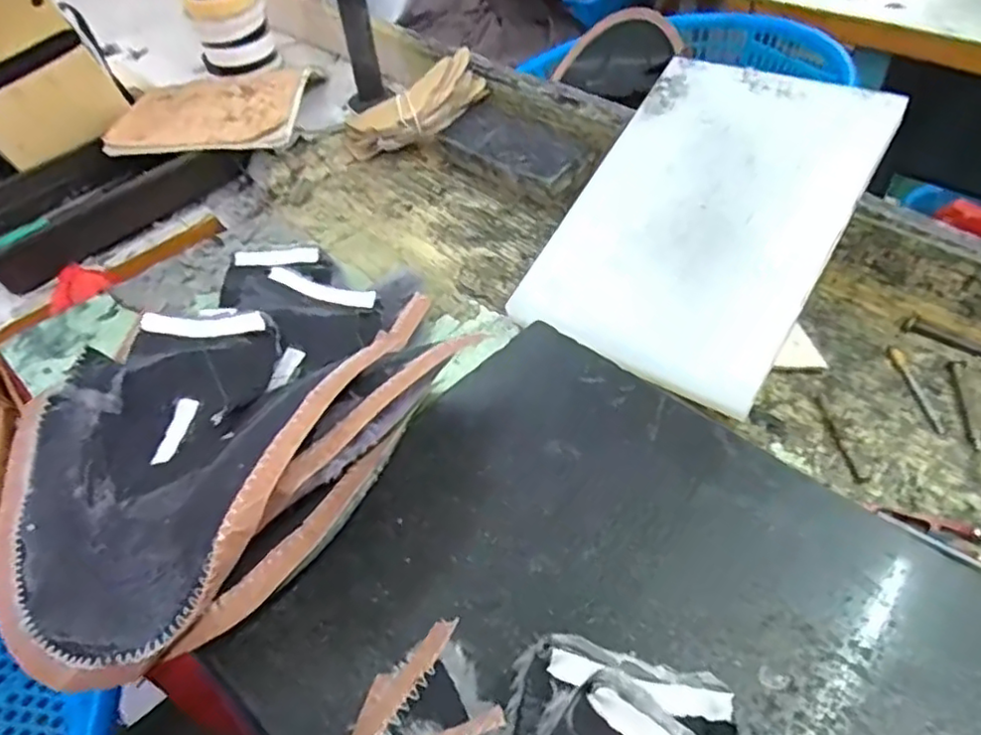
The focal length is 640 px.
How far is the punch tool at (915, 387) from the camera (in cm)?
46.7
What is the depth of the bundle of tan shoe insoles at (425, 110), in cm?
70.7
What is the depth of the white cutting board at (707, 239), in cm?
51.1
